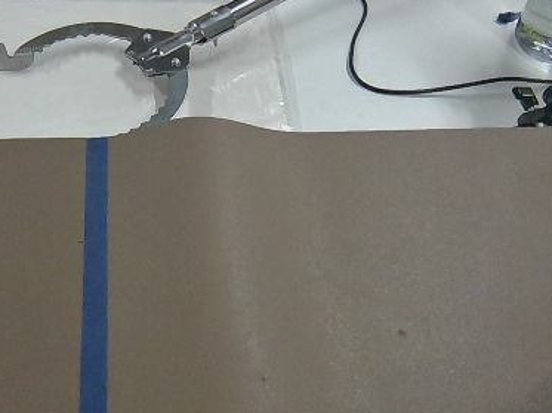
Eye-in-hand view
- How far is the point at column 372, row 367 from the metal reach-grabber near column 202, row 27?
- 33.3 cm
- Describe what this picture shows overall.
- A brown, paper-like sheet with a strip of blue on it fills most of the view. Beyond its edge is a white surface holding a metal tool with curved, toothed jaws, a black cable and some clear plastic. Part of a clear, rounded object and some small dark items can be seen at the right edge.
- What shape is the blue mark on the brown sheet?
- A long, straight, narrow strip
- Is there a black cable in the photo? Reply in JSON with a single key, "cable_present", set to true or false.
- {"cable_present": true}
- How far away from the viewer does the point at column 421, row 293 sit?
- 29.3 cm
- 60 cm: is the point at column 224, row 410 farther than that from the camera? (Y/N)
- N
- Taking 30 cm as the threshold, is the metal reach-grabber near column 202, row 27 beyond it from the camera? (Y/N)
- Y
